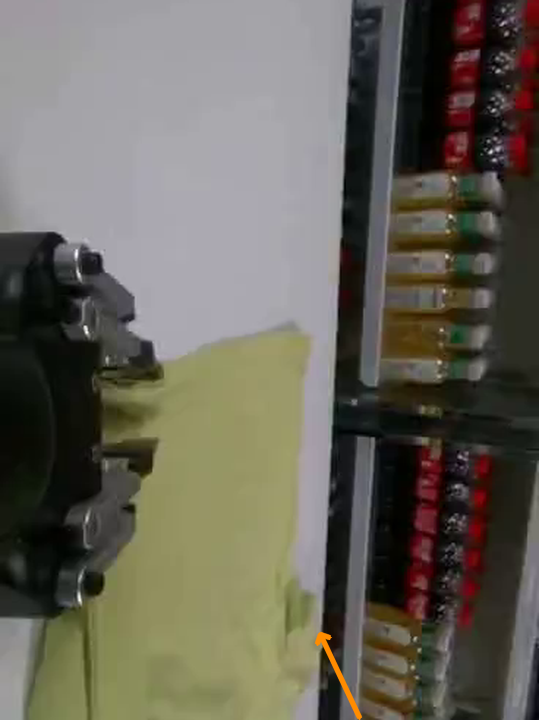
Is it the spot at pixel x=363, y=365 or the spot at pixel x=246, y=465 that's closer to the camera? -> the spot at pixel x=246, y=465
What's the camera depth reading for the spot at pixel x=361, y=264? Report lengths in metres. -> 1.149 metres
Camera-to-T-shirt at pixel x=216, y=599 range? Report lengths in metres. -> 0.355 metres
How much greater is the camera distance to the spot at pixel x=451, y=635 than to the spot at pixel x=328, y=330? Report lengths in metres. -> 0.586 metres
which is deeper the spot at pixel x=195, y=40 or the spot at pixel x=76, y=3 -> the spot at pixel x=195, y=40
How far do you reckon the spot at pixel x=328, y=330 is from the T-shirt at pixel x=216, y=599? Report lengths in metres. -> 0.283 metres
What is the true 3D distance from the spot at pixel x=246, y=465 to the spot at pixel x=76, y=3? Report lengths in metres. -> 0.298 metres
